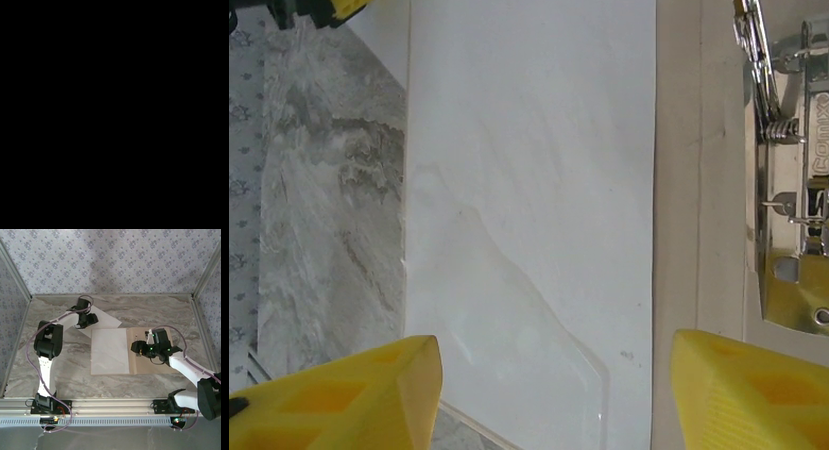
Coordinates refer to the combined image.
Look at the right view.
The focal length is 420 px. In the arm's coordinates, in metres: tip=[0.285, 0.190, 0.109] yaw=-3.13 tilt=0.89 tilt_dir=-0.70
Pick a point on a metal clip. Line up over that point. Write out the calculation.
Metal clip: at (810, 174)
Going straight down, the gripper lands at: (717, 299)
Error right in the image ~ 0.036 m
Error up in the image ~ 0.044 m
Image right, in the arm's axes = (cos(yaw), sin(yaw)) = (cos(-3.13), sin(-3.13)) = (-1.000, -0.012)
Image up, in the arm's axes = (-sin(yaw), cos(yaw)) = (0.012, -1.000)
Move = error right * image right + error up * image up = 0.036 * (-1.000, -0.012) + 0.044 * (0.012, -1.000) = (-0.035, -0.044) m
Target = tip + move = (0.285, 0.190) + (-0.035, -0.044) = (0.250, 0.146) m
Length of the move = sqrt((-0.035)**2 + (-0.044)**2) = 0.056 m
Lined up already (within 0.02 m)? 0.056 >= 0.02, so no
